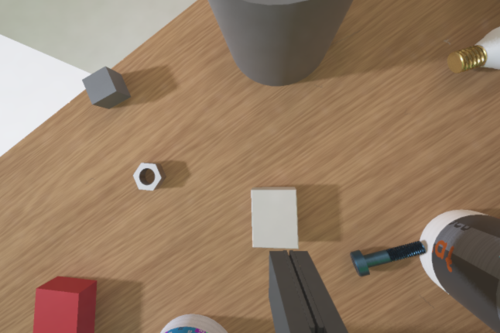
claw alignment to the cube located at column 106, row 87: left: 11.5 centimeters / up: 8.3 centimeters
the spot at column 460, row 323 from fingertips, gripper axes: right: 11.9 centimeters / down: 6.3 centimeters / forward: 4.3 centimeters
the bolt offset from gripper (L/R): right: 7.2 centimeters
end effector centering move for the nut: left: 9.1 centimeters / up: 1.5 centimeters
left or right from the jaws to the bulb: right
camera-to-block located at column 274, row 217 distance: 18.3 centimeters
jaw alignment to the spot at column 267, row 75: left: 0.1 centimeters / up: 9.0 centimeters
